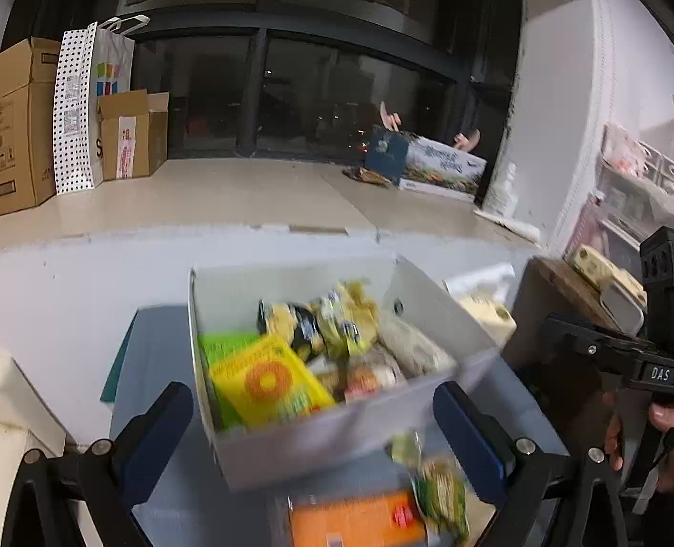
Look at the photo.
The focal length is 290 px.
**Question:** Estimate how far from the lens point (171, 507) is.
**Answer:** 16.4 centimetres

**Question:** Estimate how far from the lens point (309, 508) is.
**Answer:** 19.4 centimetres

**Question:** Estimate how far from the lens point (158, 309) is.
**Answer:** 38.3 centimetres

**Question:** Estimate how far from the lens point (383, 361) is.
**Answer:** 28.8 centimetres

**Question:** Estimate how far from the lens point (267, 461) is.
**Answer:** 18.2 centimetres

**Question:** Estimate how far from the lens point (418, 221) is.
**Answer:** 54.3 centimetres

